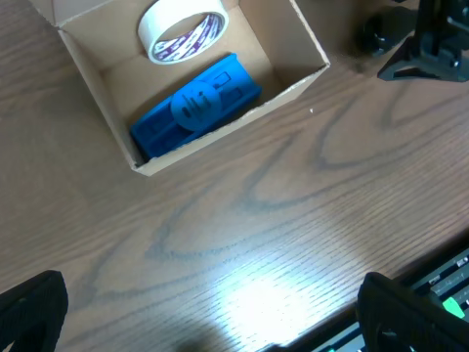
Input: If the tape roll stays put, does the gripper need to shift left to align with it?
(A) Yes
(B) No
Output: (A) Yes
Input: Which way across the photo must the box at (269, 35) be dragged so that it reaches the tape roll? Select right or left.
(A) left
(B) right
Output: (A) left
Input: Down or up — which way should the gripper shift in the frame to approach the box at (269, 35)?
(A) up
(B) down
Output: (A) up
